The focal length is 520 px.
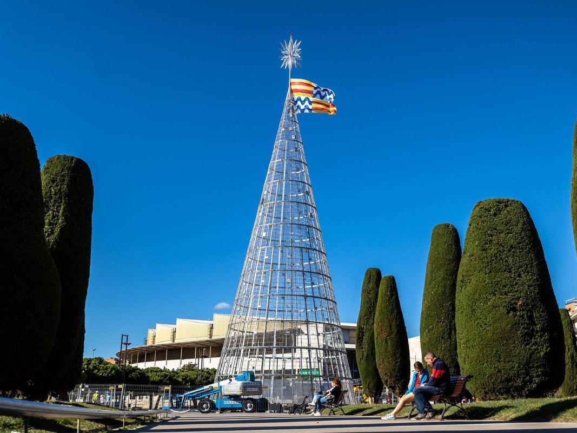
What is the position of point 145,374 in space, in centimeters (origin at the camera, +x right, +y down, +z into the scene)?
(-1446, 1598, 5319)

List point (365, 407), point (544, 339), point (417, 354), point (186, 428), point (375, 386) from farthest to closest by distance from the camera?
point (417, 354) > point (375, 386) > point (365, 407) > point (544, 339) > point (186, 428)

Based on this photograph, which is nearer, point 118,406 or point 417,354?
point 118,406

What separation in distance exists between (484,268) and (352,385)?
62.9ft

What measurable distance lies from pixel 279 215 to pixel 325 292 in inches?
221

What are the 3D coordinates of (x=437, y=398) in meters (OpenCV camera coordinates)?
(3.20, 3.90, 11.16)

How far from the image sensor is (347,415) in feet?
54.0

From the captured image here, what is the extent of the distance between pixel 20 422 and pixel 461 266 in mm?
11433

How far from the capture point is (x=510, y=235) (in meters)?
14.2

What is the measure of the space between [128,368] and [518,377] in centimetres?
4629

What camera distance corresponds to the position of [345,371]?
105 ft

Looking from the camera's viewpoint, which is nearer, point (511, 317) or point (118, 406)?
point (511, 317)

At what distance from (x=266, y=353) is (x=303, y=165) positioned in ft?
40.9

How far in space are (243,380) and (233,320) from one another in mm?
6225

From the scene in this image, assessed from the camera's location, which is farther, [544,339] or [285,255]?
[285,255]

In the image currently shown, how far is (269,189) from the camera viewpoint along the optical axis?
113 feet

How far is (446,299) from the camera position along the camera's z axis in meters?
20.7

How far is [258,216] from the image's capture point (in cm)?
3386

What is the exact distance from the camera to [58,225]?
45.7 ft

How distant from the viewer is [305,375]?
28.9m

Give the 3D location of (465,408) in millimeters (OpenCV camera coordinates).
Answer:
(3972, 4304, 11652)

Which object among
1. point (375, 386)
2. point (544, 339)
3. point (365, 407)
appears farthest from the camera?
point (375, 386)

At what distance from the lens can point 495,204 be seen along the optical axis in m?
14.9
